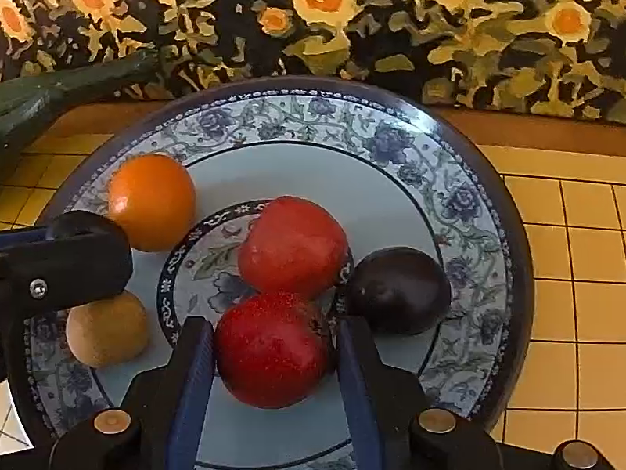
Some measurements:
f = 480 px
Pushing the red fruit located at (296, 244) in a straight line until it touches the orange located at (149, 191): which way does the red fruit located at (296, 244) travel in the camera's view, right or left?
left

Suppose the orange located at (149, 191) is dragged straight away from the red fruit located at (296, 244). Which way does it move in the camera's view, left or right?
left

